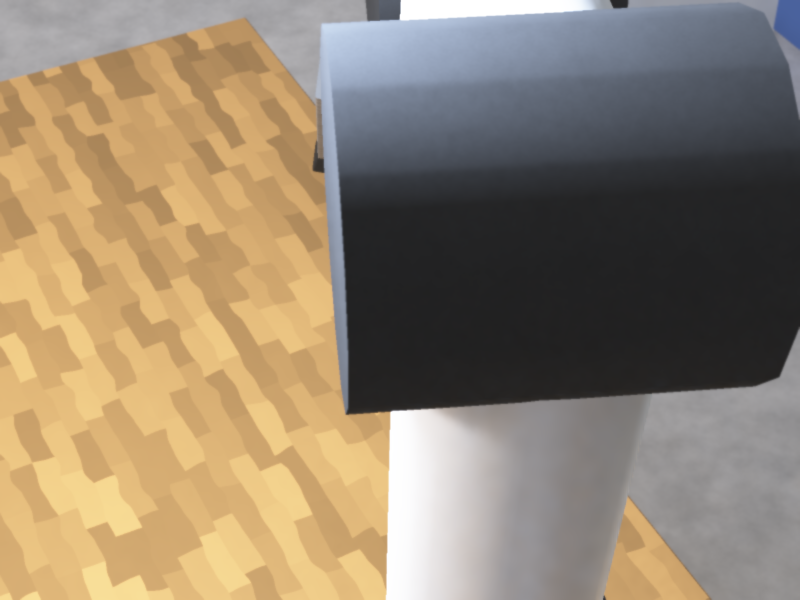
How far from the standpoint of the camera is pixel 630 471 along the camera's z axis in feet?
1.692

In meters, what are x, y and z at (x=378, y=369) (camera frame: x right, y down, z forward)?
(-0.005, 0.017, 0.403)

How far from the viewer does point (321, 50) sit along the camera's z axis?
444 mm

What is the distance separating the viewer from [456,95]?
39.4 cm

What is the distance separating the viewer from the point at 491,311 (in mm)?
395

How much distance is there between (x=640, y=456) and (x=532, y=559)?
66.76 inches

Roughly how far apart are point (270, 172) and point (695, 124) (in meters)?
0.856

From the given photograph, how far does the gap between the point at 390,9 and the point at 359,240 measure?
359mm

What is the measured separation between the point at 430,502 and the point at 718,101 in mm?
168

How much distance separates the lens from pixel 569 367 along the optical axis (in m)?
0.411

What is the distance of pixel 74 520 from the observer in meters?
0.979

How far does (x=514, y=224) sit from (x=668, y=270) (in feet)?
0.129

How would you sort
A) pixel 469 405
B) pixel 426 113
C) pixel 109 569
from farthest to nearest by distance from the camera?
pixel 109 569
pixel 469 405
pixel 426 113

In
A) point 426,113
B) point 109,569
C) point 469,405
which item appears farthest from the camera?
point 109,569

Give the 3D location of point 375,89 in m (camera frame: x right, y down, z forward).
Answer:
(-0.006, -0.050, 0.393)

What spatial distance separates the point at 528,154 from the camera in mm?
389

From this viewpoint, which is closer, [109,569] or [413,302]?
[413,302]

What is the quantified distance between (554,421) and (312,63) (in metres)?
2.463

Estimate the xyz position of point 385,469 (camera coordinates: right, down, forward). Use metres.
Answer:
(-0.009, 0.104, 1.010)

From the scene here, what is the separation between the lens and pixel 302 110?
1.290 metres

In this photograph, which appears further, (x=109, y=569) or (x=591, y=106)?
(x=109, y=569)

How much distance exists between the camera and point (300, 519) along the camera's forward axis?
980 millimetres
